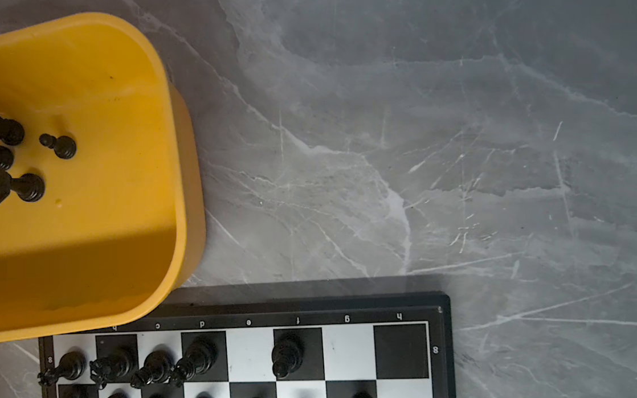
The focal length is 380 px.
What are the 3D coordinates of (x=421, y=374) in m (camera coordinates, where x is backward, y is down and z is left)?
(-0.231, 0.101, -0.062)

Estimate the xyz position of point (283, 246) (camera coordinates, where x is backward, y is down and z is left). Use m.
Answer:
(-0.261, 0.032, 0.025)

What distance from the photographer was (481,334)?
0.811 feet

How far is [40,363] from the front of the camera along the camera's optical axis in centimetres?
25.0

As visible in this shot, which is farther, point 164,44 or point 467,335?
point 164,44

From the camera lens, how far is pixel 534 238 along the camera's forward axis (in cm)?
25.1

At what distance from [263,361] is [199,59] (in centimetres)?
20.1

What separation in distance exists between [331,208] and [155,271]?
0.130m

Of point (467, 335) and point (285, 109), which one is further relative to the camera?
point (285, 109)

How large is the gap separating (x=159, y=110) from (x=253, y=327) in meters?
0.157

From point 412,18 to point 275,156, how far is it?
0.122 meters

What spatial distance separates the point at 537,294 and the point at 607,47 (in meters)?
0.147

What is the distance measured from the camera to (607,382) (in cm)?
24.0

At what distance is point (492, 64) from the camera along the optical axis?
0.264 metres

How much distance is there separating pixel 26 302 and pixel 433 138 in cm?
30.9

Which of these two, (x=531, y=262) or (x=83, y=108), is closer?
(x=531, y=262)

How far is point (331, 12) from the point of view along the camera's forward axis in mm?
275

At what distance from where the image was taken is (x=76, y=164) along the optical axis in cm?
27.4

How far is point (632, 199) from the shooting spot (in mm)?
250

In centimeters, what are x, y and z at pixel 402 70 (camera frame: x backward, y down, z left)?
(-26.8, -7.6, -5.3)

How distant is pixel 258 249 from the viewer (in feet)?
0.860
